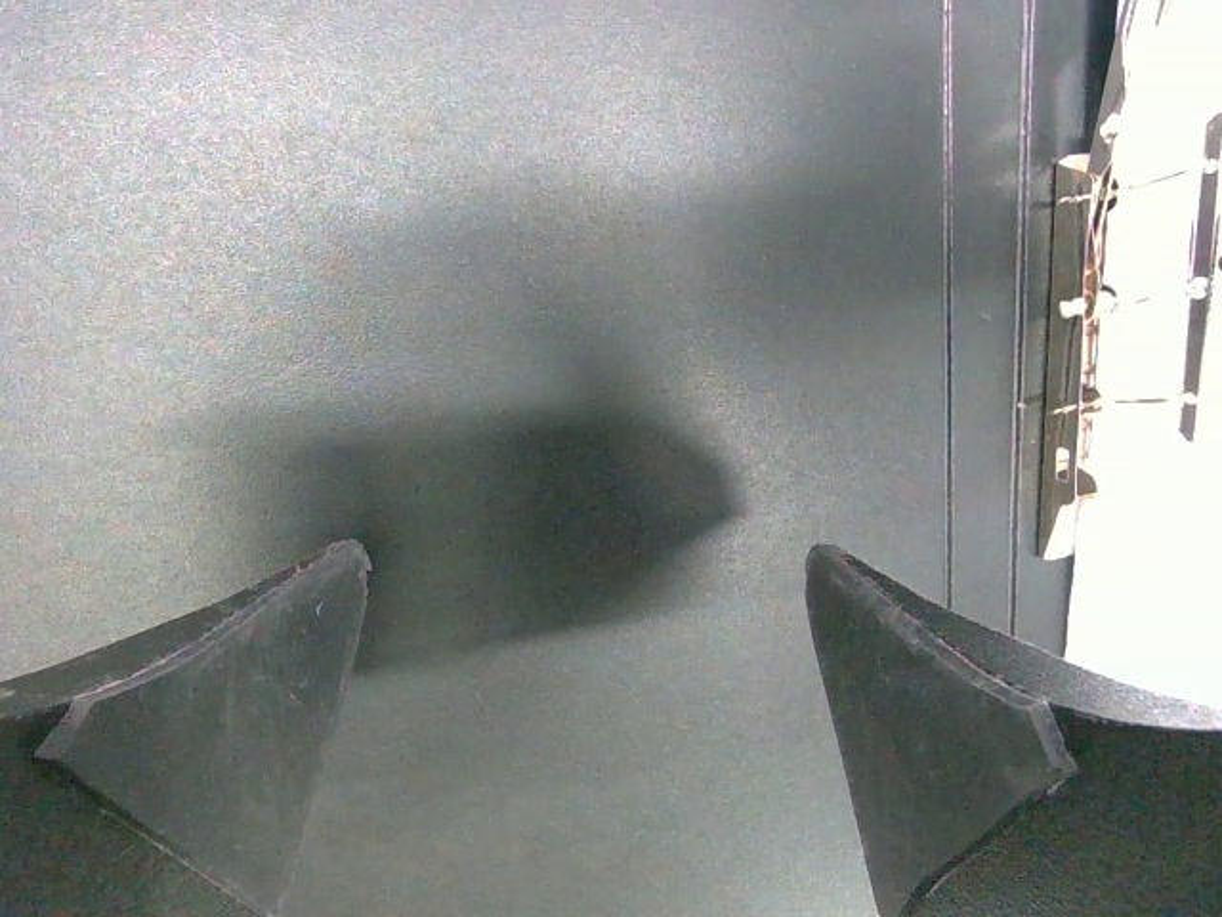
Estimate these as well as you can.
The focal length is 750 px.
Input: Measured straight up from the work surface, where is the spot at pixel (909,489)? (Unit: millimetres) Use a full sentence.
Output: Relative to the work surface, the height of the spot at pixel (909,489) is 0 millimetres.
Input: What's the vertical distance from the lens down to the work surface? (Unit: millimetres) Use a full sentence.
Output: The lens's height over the work surface is 151 millimetres.
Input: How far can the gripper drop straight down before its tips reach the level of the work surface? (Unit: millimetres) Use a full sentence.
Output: To bring its tips level with the work surface, the hand must descend 16 millimetres.
